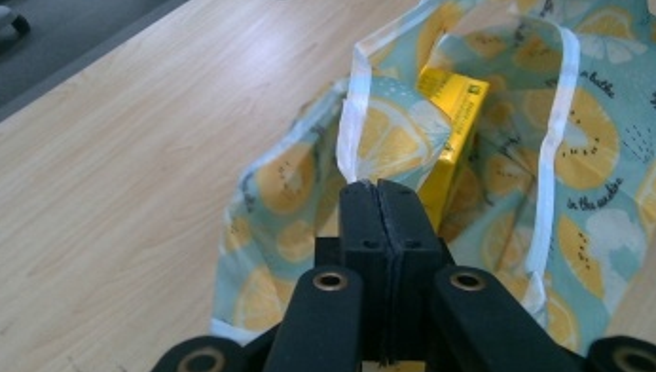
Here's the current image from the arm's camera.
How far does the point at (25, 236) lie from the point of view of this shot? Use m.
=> Estimated at 0.327 metres.
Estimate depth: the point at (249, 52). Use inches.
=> About 17.0 inches.
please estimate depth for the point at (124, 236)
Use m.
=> About 0.318 metres.
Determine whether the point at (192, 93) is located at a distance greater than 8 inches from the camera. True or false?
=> true
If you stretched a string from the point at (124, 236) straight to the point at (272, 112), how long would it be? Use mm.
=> 162 millimetres or so.
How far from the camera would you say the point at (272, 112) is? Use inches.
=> About 14.9 inches.
